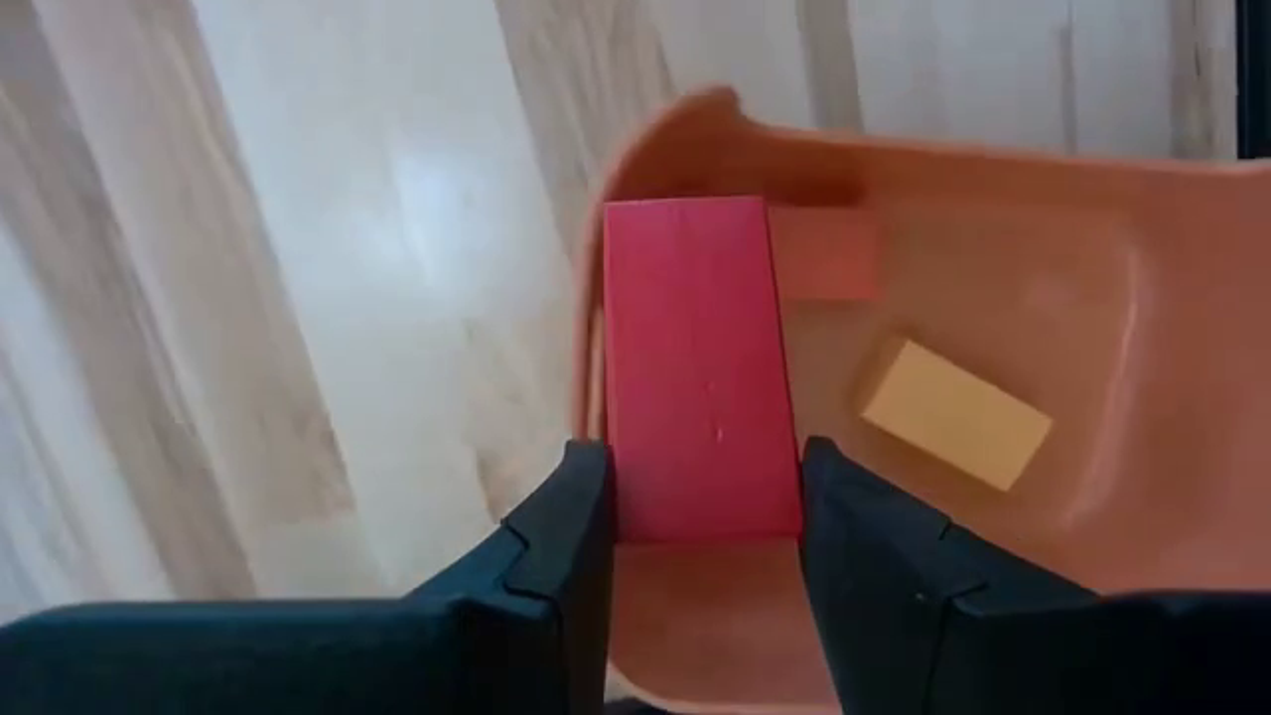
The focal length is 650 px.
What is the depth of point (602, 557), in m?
0.085
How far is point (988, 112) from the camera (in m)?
0.210
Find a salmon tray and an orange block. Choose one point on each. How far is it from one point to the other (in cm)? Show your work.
Salmon tray: at (1113, 378), depth: about 22.9 cm
Orange block: at (956, 414), depth: about 21.5 cm
Gap in the image plane: about 6.5 cm
Depth gap = 22.9 - 21.5 = 1.4 cm
Straight-line distance = sqrt(gap in the image plane^2 + depth gap^2) = sqrt(6.5^2 + 1.4^2) = 6.6 cm
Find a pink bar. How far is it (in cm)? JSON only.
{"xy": [696, 370], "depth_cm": 10.4}
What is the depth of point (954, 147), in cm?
16.2
